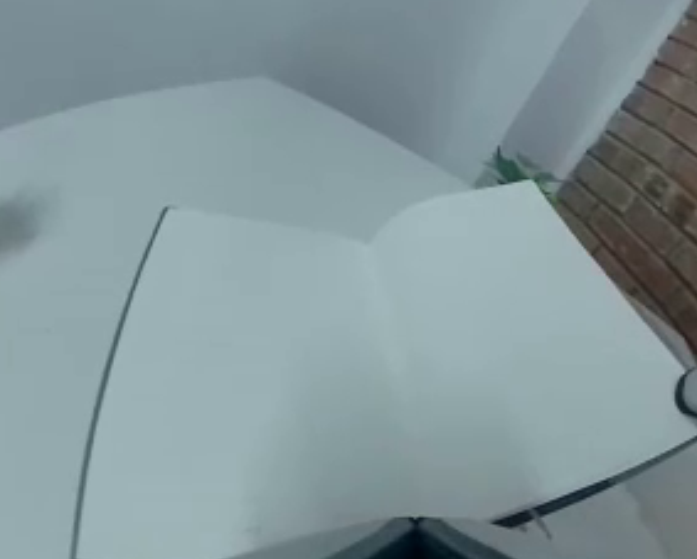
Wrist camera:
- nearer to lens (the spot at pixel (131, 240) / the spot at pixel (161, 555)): The spot at pixel (161, 555)
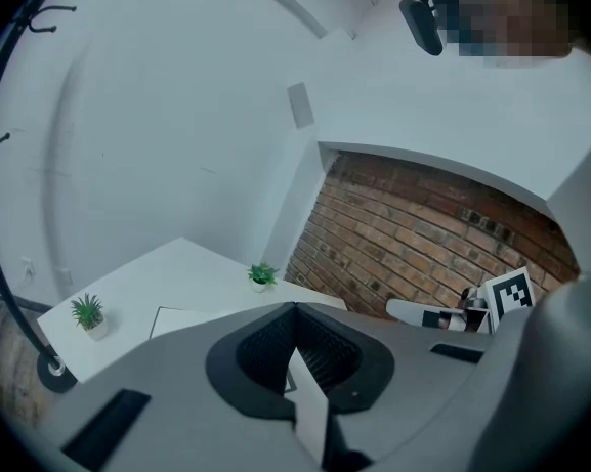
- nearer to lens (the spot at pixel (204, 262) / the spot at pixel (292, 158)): The spot at pixel (204, 262)
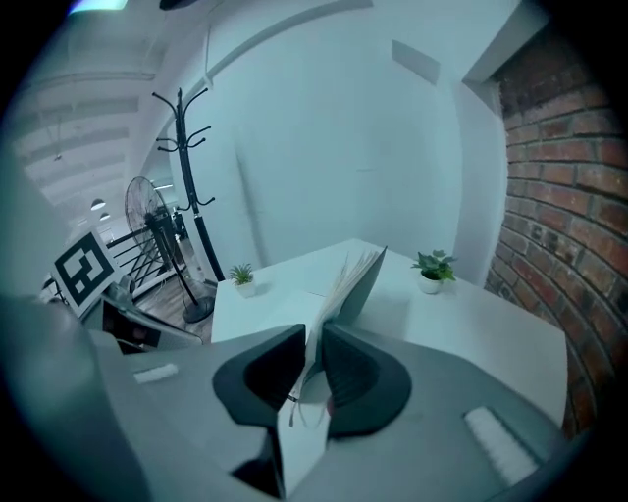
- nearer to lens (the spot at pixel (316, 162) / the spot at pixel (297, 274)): The spot at pixel (297, 274)
